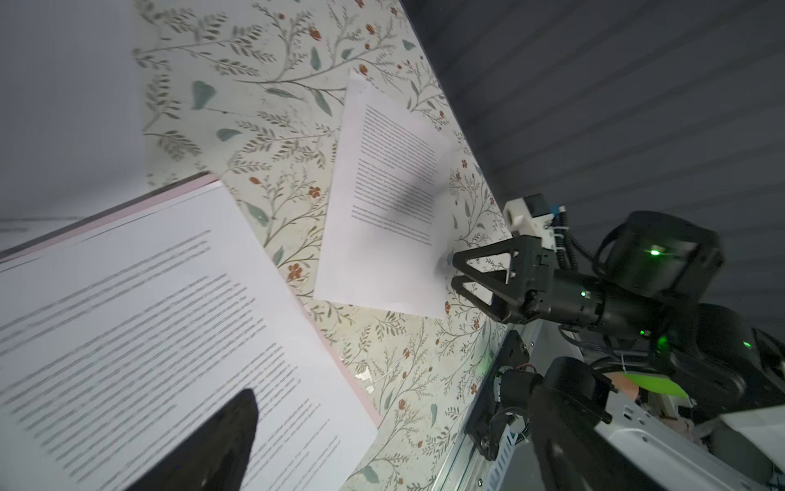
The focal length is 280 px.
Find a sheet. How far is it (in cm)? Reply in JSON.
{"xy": [382, 260], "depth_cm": 36.7}
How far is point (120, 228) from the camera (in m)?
0.213
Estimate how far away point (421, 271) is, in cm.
40.7
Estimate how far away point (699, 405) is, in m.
0.252
